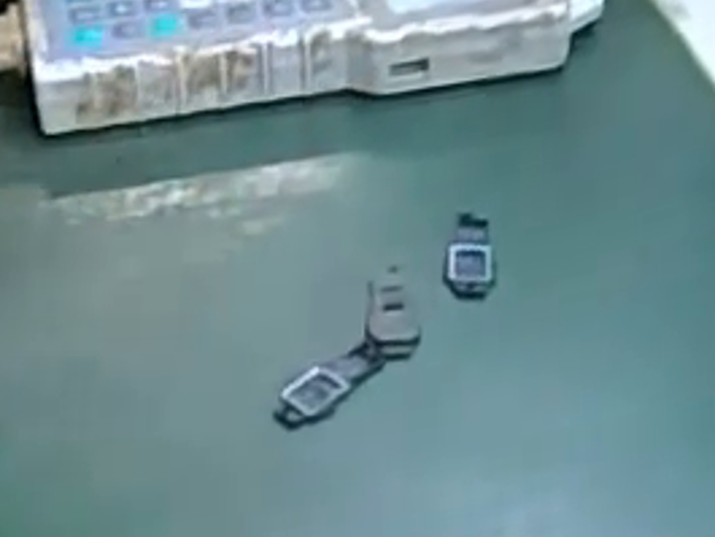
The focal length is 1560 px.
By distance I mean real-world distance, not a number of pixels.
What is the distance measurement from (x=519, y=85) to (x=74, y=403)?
22.2 centimetres

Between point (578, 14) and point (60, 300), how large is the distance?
24.0 centimetres

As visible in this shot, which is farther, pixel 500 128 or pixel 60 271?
pixel 500 128

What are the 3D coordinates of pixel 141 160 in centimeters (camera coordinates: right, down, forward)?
(-7.8, -3.9, 55.9)

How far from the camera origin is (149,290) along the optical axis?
50.3cm

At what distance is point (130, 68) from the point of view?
557 mm

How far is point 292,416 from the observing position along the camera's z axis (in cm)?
46.6

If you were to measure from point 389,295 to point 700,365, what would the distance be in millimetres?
96

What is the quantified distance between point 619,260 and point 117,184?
17.5 centimetres

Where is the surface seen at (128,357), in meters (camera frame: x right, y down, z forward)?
(-0.071, 0.028, 0.477)

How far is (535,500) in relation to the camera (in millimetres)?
447

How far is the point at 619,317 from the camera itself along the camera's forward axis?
0.499 meters

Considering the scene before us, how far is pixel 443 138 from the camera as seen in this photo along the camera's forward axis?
0.566 m

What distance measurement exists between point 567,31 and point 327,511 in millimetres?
234

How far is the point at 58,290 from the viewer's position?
50.3 cm

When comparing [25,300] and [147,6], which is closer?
[25,300]

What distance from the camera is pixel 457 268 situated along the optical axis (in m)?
0.512

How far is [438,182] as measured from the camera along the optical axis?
54.2 centimetres

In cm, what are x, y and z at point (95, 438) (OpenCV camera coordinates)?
(-7.7, 5.0, 45.6)

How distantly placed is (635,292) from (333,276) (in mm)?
96

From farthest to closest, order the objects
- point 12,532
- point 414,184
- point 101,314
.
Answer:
point 414,184 → point 101,314 → point 12,532

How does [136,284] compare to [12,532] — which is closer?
[12,532]

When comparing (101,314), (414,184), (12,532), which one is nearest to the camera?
(12,532)
